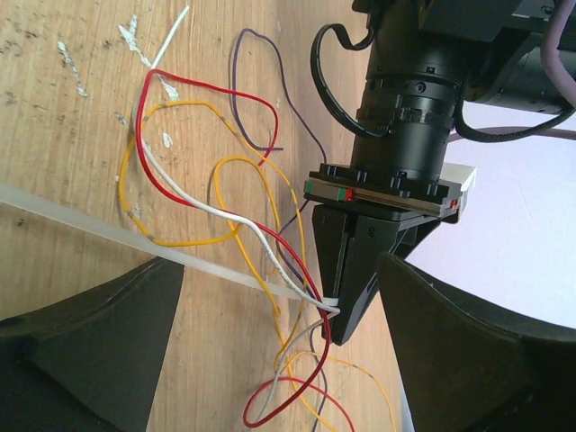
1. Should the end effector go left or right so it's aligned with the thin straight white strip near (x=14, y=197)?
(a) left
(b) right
(a) left
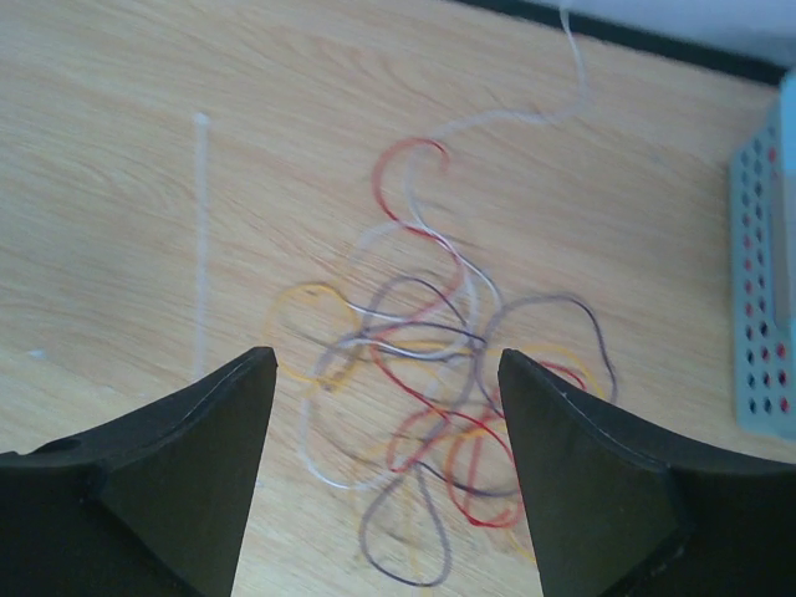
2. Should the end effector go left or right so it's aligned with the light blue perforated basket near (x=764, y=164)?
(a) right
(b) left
(a) right
